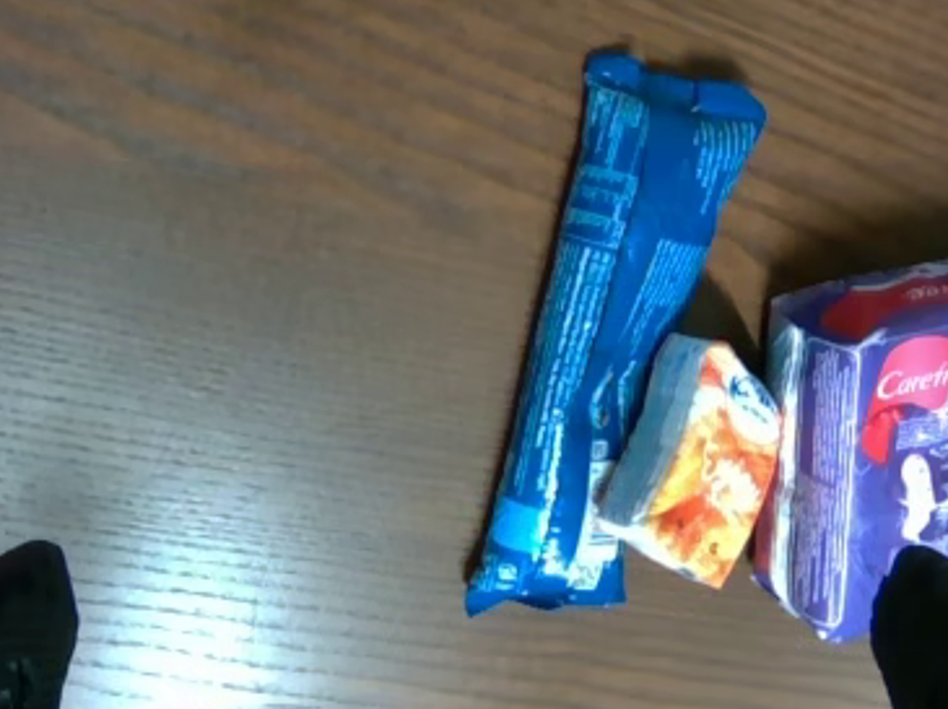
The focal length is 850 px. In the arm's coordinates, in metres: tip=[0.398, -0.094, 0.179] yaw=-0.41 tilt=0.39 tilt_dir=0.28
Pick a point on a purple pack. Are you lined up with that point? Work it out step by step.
Purple pack: pixel (938, 359)
Spot straight below the gripper: (286, 282)
Gap right in the picture ~ 0.206 m
Gap up in the picture ~ -0.024 m
Picture right, in the arm's axes = (cos(yaw), sin(yaw)) = (cos(-0.41), sin(-0.41)) = (0.917, -0.399)
Picture up, in the arm's axes = (-sin(yaw), cos(yaw)) = (0.399, 0.917)
Move = gap right * picture right + gap up * picture up = 0.206 * (0.917, -0.399) + (-0.024) * (0.399, 0.917) = (0.179, -0.104) m
Goal = tip + move = (0.398, -0.094) + (0.179, -0.104) = (0.577, -0.198) m
Distance to move = sqrt(0.179**2 + (-0.104)**2) = 0.207 m
Lined up (within 0.02 m)? 0.207 >= 0.02, so no
